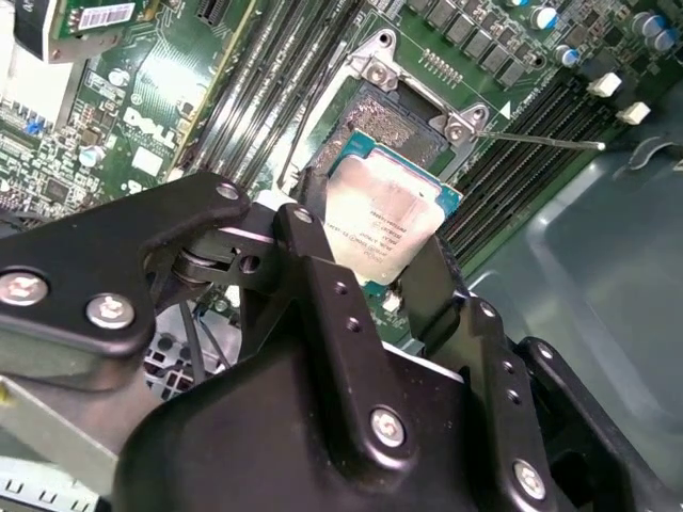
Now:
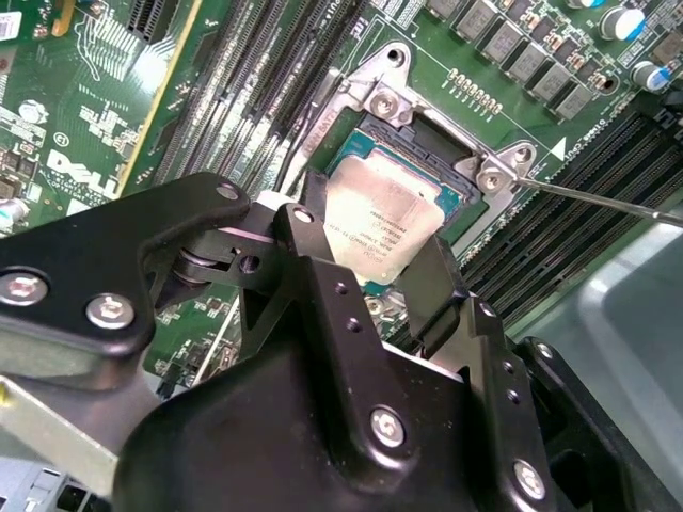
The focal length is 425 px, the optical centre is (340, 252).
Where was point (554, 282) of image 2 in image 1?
[506, 216]
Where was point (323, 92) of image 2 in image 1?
[333, 62]
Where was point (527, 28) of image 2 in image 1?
[478, 20]
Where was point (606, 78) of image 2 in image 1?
[536, 57]
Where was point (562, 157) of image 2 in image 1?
[509, 116]
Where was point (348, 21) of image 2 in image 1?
[352, 13]
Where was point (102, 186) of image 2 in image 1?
[164, 136]
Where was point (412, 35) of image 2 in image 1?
[397, 24]
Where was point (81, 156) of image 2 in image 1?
[150, 112]
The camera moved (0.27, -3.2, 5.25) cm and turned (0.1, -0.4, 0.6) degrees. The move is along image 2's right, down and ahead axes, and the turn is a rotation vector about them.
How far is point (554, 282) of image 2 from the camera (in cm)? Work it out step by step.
In image 1: (506, 216)
Lens distortion: small
With the camera's turn undone = (506, 216) rotated by (-0.1, 0.4, -0.6) degrees = (509, 215)
Parallax in y = 215 - 282 = -67 px
Pixels from centre = 215 - 252 = -37 px
Depth = (focal length * move down - pixels from centre * move ahead) / parallax = (425 * (-3.2) - (-37) * 5.25) / (-67) = (-1360 - (-194.25)) / (-67) = -1165.75 / (-67) = 17.4 cm
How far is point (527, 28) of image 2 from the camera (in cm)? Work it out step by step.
In image 1: (478, 20)
Lens distortion: small
With the camera's turn undone = (478, 20) rotated by (-0.1, 0.4, -0.6) degrees = (479, 19)
Parallax in x = 479 - 527 = -48 px
Pixels from centre = 479 - 340 = 139 px
Depth = (focal length * move right - pixels from centre * move ahead) / parallax = (425 * 0.27 - 139 * 5.25) / (-48) = (114.75 - 729.75) / (-48) = -615 / (-48) = 12.8 cm
